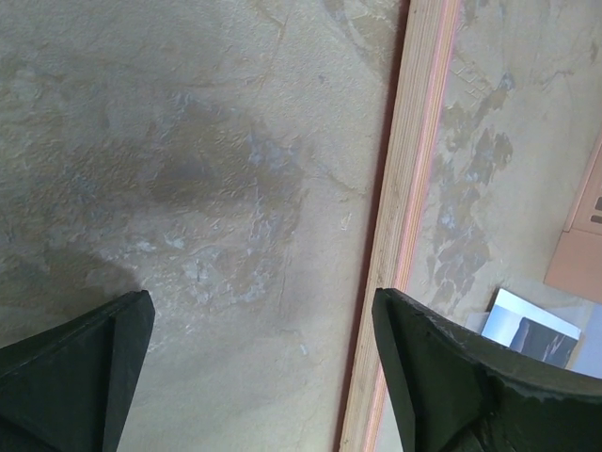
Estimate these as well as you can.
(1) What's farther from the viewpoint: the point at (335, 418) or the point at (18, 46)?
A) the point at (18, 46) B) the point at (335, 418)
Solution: B)
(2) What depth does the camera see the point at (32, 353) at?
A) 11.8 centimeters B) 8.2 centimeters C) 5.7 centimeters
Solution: B)
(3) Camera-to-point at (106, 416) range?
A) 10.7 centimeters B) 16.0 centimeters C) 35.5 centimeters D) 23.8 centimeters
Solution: A)
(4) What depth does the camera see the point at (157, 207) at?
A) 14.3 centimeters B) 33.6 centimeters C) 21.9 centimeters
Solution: A)
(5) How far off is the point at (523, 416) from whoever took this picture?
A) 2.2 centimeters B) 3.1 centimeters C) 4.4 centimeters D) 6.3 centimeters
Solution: D)
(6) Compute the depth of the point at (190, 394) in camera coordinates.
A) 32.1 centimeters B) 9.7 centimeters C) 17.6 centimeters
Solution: C)
